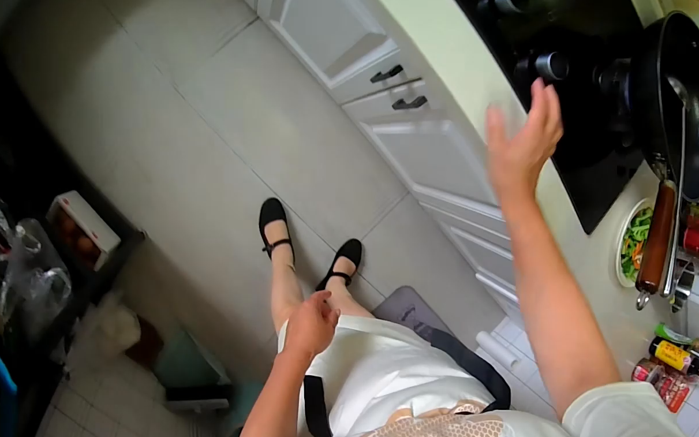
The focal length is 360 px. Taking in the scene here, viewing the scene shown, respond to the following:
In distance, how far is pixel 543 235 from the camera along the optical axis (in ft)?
1.092

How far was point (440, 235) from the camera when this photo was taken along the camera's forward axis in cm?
125.3

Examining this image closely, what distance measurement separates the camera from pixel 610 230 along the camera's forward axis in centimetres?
55.2

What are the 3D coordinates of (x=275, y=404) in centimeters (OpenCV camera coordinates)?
(-10.0, 21.8, 38.2)

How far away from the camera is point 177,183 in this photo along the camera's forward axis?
3.293 ft

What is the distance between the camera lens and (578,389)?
0.275 meters

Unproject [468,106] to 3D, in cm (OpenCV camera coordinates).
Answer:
(14.2, -14.4, 41.3)

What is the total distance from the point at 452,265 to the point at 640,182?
0.836 m

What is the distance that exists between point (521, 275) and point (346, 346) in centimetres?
36.5

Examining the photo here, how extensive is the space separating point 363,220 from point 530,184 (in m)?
0.870

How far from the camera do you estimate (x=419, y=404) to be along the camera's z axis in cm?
33.5

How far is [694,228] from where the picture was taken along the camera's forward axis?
57.9 centimetres

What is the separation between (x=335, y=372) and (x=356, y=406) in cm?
13.8

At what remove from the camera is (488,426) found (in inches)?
9.06

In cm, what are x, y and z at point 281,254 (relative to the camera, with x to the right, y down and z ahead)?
(-20.6, 10.3, 105.4)

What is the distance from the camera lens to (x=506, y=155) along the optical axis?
0.349 meters
